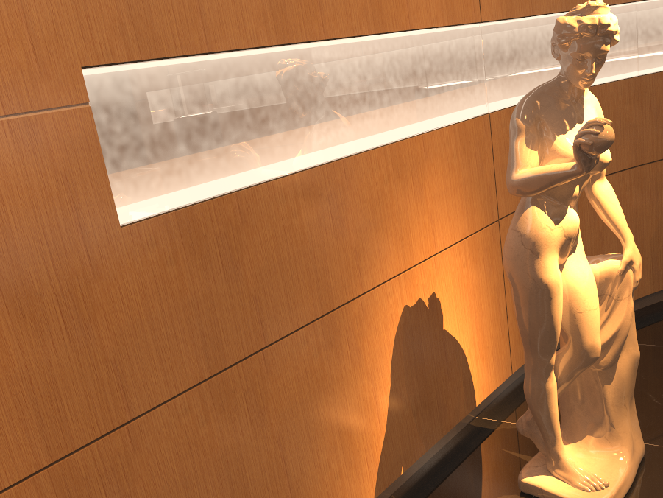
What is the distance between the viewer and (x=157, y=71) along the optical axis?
69.1 inches

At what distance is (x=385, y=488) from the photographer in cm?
264

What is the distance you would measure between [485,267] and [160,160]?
5.98 ft

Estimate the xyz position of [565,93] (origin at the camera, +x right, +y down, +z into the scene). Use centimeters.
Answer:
(80, -53, 224)

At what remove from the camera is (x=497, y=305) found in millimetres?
3225

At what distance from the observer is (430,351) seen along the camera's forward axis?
2.81 metres

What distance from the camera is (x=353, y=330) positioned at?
2423mm

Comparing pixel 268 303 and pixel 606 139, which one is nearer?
pixel 606 139

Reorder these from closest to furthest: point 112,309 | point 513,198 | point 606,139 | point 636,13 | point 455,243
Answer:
1. point 112,309
2. point 606,139
3. point 455,243
4. point 513,198
5. point 636,13

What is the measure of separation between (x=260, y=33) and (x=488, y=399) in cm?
221

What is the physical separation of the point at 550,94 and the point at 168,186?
132 cm

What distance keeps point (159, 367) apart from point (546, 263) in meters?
1.33

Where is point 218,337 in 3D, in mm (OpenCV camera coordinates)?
(-341, 267, 1959)

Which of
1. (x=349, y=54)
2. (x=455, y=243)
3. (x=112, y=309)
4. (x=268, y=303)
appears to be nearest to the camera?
(x=112, y=309)

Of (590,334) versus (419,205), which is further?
(419,205)

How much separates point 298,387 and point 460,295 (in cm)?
105

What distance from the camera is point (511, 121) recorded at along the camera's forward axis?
7.36ft

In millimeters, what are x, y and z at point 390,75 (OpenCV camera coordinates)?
(224, -660, 2492)

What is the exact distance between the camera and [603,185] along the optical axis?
2.43m

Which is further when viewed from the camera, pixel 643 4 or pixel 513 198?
pixel 643 4

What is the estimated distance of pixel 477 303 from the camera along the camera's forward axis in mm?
3085

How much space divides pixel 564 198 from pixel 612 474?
1.12 meters

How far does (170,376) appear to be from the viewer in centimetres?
184
